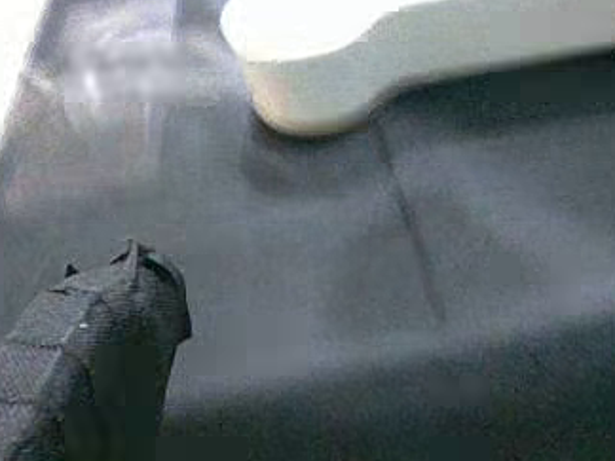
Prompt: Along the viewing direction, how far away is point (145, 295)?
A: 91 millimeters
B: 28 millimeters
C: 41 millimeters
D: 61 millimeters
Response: A

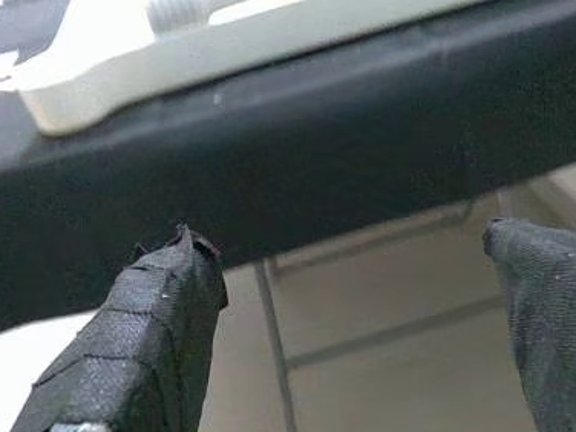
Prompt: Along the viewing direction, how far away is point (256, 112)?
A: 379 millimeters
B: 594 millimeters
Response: A

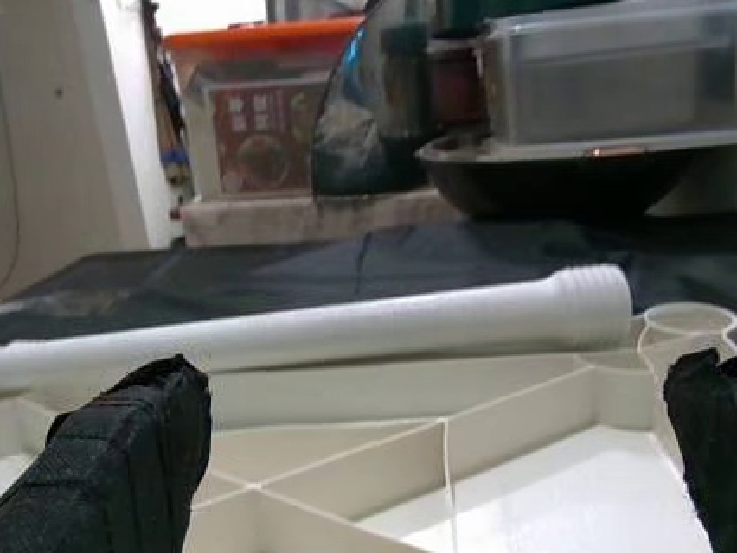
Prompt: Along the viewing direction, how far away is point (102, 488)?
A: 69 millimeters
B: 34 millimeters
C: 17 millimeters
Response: A

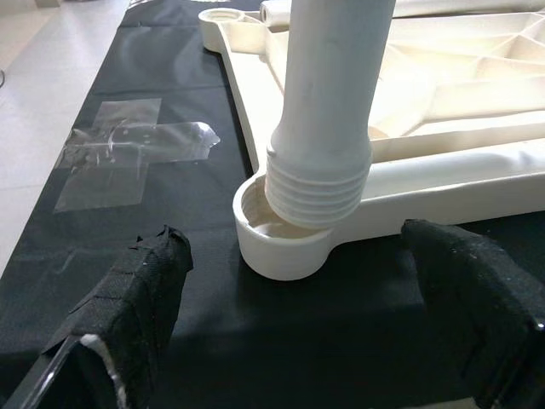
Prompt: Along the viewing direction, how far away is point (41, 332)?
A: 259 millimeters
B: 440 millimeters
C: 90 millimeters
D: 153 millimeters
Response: D

